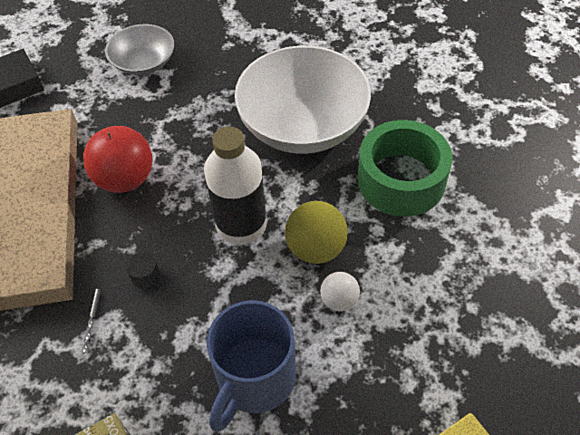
Prompt: Distance of the box seen at (x=8, y=79) from the lens?
Options: 512cm | 157cm | 87cm | 284cm
Response: 87cm

Prompt: Guess how far pixel (x=26, y=170) is from the lens.
Options: 38cm | 78cm
Response: 78cm

Prompt: How far does the camera sit from the ball seen at (x=316, y=232)?
Options: 68cm | 136cm | 34cm
Response: 68cm

Prompt: The bottle seen at (x=236, y=188) and pixel (x=184, y=118): how much farther off is the second one?
Options: 47cm | 30cm | 19cm
Response: 19cm

Prompt: Does the camera see pixel (x=352, y=203) from a shorter distance than the mug seen at (x=250, y=353)?
Options: Yes | No
Response: No

